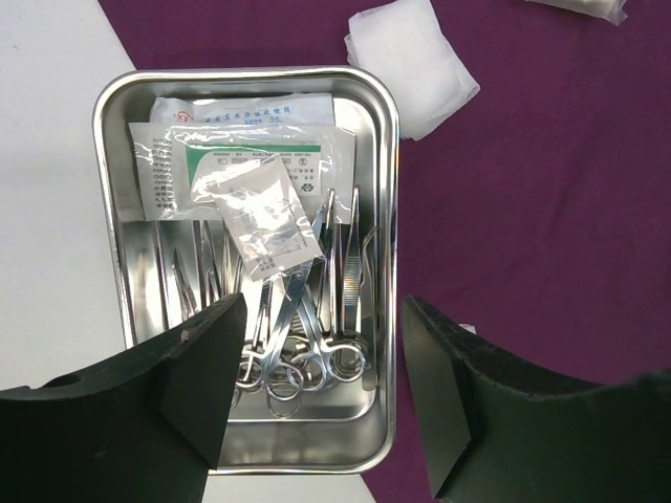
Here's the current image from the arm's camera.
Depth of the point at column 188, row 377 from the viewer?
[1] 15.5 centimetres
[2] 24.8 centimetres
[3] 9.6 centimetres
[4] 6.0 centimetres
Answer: [3] 9.6 centimetres
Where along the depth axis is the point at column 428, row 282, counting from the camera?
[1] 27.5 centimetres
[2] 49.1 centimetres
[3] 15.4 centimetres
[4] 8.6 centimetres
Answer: [1] 27.5 centimetres
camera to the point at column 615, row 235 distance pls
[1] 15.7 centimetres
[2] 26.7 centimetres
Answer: [2] 26.7 centimetres
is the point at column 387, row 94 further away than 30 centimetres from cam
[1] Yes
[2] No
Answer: [2] No
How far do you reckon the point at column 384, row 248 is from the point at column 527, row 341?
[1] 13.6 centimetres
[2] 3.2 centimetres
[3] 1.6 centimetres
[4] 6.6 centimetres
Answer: [1] 13.6 centimetres
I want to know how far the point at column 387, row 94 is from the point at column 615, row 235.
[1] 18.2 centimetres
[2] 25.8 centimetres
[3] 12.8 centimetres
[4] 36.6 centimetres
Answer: [1] 18.2 centimetres
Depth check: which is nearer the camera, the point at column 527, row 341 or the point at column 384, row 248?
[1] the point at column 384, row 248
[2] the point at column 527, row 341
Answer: [1] the point at column 384, row 248
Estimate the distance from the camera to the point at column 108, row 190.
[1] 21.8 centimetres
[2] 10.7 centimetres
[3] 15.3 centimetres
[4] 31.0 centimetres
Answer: [1] 21.8 centimetres
